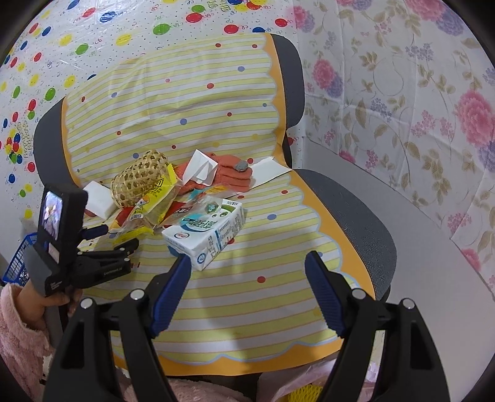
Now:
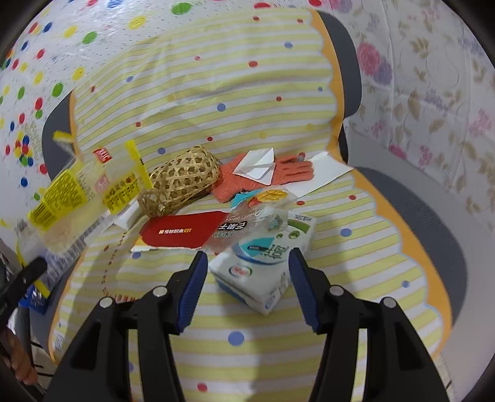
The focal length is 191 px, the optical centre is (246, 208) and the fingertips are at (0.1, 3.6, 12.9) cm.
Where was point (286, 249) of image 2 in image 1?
[215, 222]
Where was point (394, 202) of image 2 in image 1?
[320, 194]
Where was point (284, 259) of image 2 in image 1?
[211, 228]
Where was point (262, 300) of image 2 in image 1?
[193, 253]
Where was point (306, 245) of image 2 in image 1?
[232, 221]
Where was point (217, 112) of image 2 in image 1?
[180, 125]
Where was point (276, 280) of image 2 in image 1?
[203, 241]
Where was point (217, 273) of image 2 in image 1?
[167, 238]
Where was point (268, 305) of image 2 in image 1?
[200, 260]
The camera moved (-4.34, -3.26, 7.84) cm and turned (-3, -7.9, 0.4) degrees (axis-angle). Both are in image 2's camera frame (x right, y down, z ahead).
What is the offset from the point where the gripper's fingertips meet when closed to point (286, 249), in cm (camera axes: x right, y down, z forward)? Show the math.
Same point in image 1: (215, 222)
Lens distortion: small
With the camera's turn undone = (215, 222) rotated by (3, 7.9, -0.4) degrees = (242, 212)
Disparity in x = 242 - 286 = -44 px
Pixels from centre = 242 - 246 = -4 px
Depth = (focal length * move right - pixels from centre * move ahead) / disparity = (191 * (-4.34) - (-4) * 7.84) / (-44) = (-828.94 - (-31.36)) / (-44) = -797.58 / (-44) = 18.1 cm
Right of the camera ~ 3.9 cm
Down from the camera ~ 4.0 cm
Offset = (right, down, depth) - fingertips = (3.9, 4.0, 18.1) - (0.1, 3.6, 12.9) = (3.8, 0.4, 5.2) cm
Between the fingers? no
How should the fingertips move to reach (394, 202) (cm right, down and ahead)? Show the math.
Same point in image 1: (320, 194)
Lens distortion: too large to triangulate
Depth ~ 22.2 cm
Right of the camera ~ 22.0 cm
Down from the camera ~ -1.0 cm
Offset = (right, down, depth) - fingertips = (22.0, -1.0, 22.2) - (0.1, 3.6, 12.9) = (21.9, -4.6, 9.3) cm
Between the fingers? no
